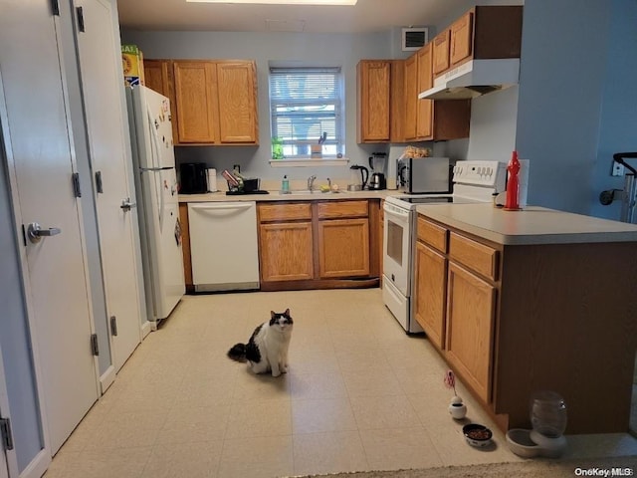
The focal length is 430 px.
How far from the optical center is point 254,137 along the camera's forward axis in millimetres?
4070

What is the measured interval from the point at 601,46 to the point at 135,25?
3732 mm

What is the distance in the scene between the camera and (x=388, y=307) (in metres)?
3.42

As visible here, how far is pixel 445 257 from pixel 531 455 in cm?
99

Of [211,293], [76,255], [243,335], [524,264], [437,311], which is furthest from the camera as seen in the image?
[211,293]

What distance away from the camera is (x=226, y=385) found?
2324 mm

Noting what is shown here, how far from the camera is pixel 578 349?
1778mm

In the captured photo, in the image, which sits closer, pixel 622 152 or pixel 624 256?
pixel 624 256

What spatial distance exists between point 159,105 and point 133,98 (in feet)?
1.09

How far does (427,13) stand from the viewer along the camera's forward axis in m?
3.75

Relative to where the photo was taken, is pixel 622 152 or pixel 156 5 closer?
pixel 622 152

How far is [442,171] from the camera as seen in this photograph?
146 inches

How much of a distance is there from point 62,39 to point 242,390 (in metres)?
1.92

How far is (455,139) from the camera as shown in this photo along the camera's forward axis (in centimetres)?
385

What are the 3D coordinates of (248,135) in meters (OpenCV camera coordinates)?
(-0.66, -0.97, 4.06)

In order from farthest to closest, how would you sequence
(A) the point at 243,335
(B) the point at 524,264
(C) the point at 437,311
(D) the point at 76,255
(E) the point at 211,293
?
(E) the point at 211,293
(A) the point at 243,335
(C) the point at 437,311
(D) the point at 76,255
(B) the point at 524,264

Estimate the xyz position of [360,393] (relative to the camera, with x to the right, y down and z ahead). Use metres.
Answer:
(0.22, 0.80, 2.22)

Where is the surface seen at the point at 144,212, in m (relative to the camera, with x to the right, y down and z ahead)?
(-1.23, -0.19, 3.03)

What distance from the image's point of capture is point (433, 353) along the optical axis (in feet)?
8.80

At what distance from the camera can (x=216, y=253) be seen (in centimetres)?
390

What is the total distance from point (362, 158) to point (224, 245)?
173cm

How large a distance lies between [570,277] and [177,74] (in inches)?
140

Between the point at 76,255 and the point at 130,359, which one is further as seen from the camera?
the point at 130,359
